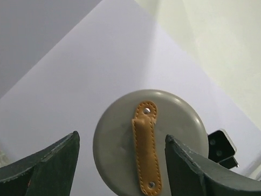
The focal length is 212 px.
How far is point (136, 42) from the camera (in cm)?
95.2
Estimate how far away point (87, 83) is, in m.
0.941
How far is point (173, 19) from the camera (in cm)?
98.0
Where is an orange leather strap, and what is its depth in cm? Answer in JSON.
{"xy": [147, 150], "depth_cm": 17.3}
